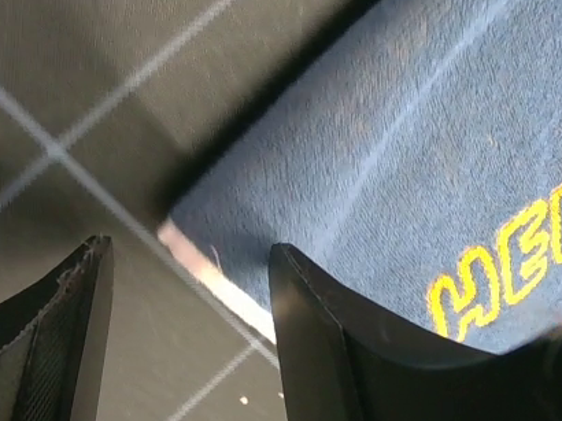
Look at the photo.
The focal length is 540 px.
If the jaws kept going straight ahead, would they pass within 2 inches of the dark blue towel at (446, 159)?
No
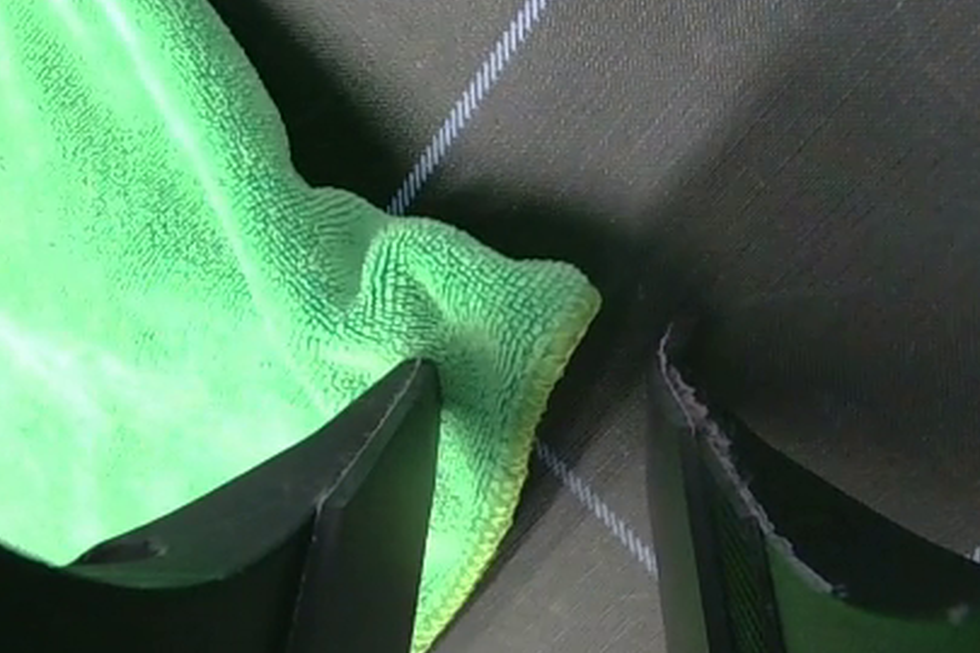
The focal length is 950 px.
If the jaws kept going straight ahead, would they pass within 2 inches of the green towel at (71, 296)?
No
